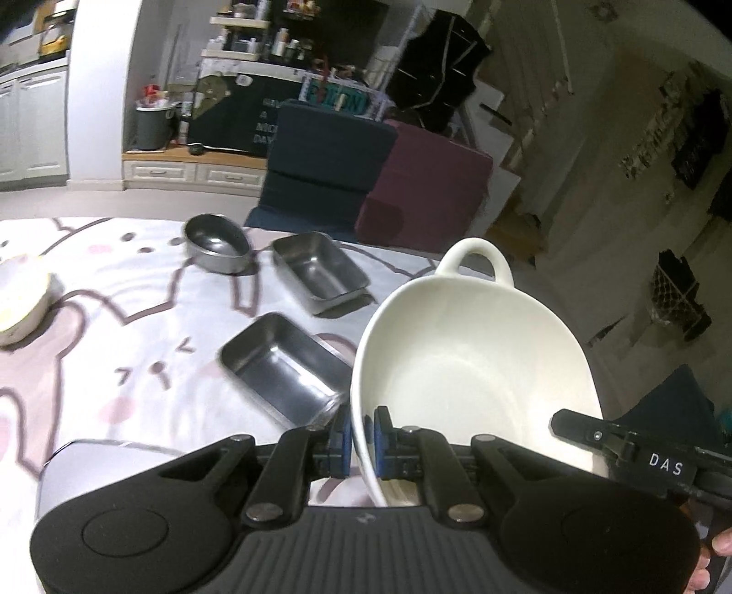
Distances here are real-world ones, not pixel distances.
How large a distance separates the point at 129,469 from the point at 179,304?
0.767 ft

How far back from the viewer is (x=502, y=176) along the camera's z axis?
2.075 meters

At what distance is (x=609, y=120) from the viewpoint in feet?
6.252

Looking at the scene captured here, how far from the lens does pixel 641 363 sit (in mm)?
1767

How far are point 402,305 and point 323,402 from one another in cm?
24.2

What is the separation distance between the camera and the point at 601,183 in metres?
2.109

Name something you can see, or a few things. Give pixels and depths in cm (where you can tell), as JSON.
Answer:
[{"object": "maroon chair", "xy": [425, 188], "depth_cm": 185.8}, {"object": "loop handle", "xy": [503, 267]}, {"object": "navy chair", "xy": [325, 160], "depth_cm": 101.5}, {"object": "round steel bowl", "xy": [218, 243]}, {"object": "pale dish", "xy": [21, 297]}]

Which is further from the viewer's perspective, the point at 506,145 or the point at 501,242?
the point at 501,242

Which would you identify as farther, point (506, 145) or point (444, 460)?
point (506, 145)

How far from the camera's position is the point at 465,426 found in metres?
0.195

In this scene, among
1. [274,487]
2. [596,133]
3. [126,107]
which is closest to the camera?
[274,487]

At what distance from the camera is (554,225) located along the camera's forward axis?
8.614 feet

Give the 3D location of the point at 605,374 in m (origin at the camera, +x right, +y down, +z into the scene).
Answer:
(1.766, 0.301, 2.036)

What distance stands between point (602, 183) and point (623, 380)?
5.197 ft

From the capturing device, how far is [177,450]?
28.9 cm

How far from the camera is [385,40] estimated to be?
4.885 feet

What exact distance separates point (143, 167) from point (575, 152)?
3319 millimetres

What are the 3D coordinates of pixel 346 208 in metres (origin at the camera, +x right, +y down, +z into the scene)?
(-0.063, -0.451, 1.173)
